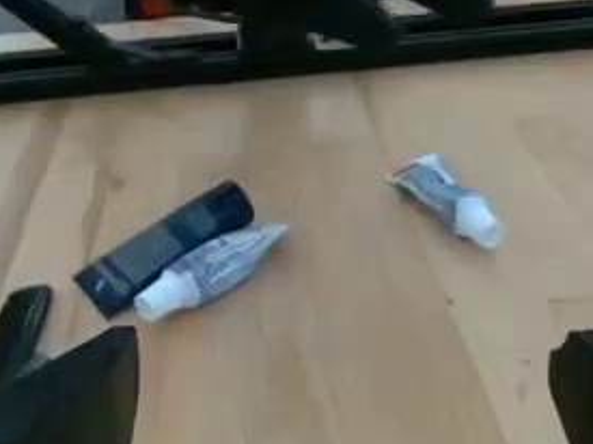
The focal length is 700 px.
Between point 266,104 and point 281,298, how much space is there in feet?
0.759

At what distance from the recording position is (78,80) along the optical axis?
57.4 cm

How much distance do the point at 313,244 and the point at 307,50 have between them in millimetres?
245

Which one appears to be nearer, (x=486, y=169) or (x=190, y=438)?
(x=190, y=438)

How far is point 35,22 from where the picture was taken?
1.809 feet

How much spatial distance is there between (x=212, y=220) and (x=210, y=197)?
1.6cm

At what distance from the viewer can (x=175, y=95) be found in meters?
0.572

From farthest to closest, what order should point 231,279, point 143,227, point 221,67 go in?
point 221,67 → point 143,227 → point 231,279

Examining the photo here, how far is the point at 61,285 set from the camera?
374 mm

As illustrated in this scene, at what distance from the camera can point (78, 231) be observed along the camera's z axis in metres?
0.415

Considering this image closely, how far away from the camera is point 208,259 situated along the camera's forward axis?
1.162 feet

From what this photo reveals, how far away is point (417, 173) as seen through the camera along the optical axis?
1.405 feet

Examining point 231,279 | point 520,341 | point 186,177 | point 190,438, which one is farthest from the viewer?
point 186,177

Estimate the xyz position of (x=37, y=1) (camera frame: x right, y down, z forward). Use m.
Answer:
(-0.204, -0.174, 0.549)

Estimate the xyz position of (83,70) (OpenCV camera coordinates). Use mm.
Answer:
(-177, -126, 579)

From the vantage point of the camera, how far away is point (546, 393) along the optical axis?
0.977 feet

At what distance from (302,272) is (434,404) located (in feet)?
0.353

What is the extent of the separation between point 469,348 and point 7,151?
359 millimetres

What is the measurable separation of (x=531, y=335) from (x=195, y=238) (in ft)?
0.570

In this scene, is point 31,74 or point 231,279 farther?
point 31,74

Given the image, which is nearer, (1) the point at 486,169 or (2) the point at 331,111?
(1) the point at 486,169

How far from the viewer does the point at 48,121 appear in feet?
1.779

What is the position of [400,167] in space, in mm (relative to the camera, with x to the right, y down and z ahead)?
(67, -35, 458)
